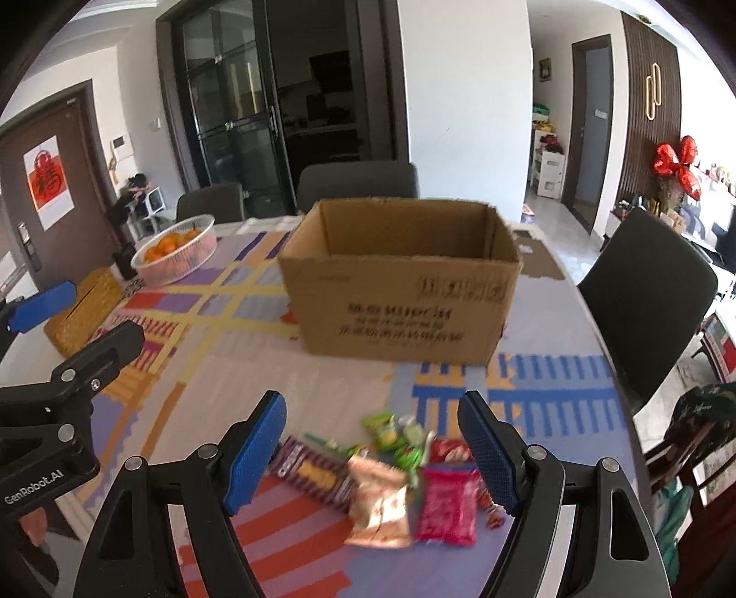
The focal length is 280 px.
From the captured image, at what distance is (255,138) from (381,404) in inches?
69.03

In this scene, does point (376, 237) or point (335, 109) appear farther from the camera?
point (335, 109)

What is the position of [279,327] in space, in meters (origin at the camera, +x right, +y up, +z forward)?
(-0.138, -0.016, 0.406)

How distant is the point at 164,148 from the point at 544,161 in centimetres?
377.4

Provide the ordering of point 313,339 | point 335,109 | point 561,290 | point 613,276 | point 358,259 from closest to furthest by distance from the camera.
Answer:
point 358,259
point 313,339
point 561,290
point 613,276
point 335,109

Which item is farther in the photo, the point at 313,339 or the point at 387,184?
the point at 387,184

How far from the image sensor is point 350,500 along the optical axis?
0.710ft

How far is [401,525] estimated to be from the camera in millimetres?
186

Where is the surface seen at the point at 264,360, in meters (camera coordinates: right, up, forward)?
(-0.145, -0.059, 0.361)

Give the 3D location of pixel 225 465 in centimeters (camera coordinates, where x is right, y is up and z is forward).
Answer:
(-4.2, -4.3, 6.5)

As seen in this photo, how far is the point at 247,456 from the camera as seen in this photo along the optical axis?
7.3cm

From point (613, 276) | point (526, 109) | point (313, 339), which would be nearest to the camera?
point (313, 339)

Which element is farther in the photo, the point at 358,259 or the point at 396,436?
the point at 396,436

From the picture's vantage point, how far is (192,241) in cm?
53.4

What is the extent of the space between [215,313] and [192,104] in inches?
71.94

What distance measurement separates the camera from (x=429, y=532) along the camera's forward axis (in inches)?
7.30

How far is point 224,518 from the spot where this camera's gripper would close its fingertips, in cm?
9.0

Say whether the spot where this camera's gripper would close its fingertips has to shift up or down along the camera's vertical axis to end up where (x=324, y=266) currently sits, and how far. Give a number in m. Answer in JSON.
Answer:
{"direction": "up", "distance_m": 0.082}

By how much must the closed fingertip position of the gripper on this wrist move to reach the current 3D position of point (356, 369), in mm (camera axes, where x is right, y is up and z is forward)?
(-21, -28, 211)

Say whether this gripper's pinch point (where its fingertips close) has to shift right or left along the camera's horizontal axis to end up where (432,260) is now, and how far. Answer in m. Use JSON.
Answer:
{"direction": "right", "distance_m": 0.049}

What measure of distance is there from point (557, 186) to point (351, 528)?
150.01 inches

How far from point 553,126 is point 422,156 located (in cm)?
294.9

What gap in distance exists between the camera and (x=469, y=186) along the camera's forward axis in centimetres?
125.8

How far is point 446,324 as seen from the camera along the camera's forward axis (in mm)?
281

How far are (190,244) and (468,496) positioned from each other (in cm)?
67.5

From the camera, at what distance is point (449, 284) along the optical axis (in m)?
0.245

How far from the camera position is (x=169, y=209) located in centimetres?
166.4
